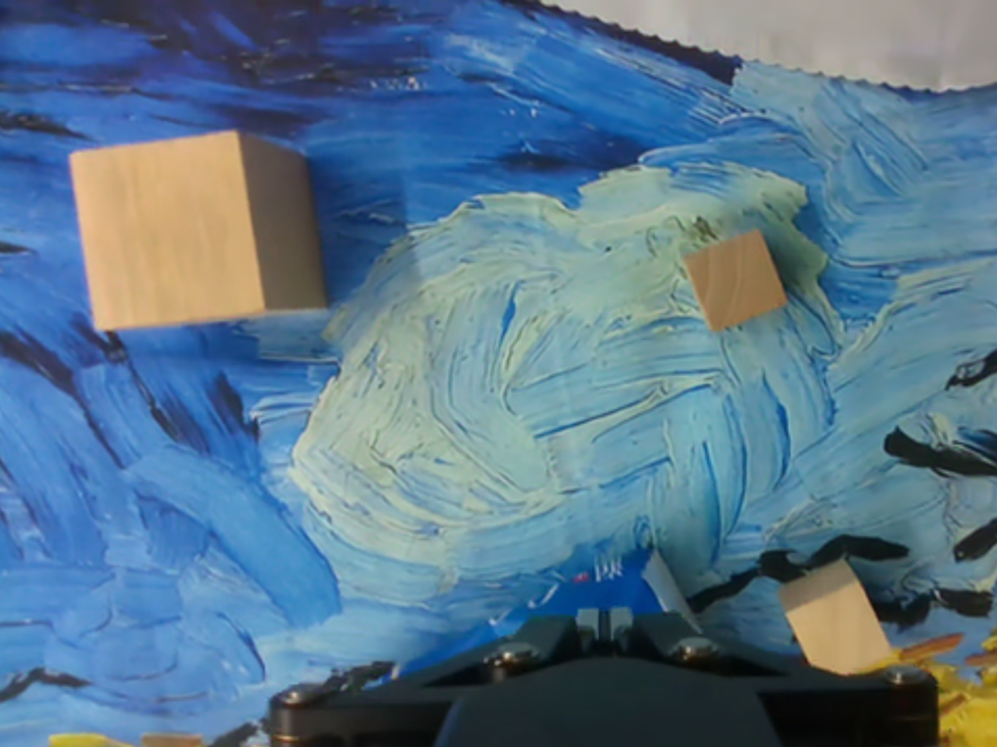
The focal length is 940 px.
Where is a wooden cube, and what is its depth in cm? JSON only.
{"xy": [195, 205], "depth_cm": 31.5}
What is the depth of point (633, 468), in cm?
37.4
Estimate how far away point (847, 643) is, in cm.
34.7
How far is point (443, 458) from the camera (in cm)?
37.7
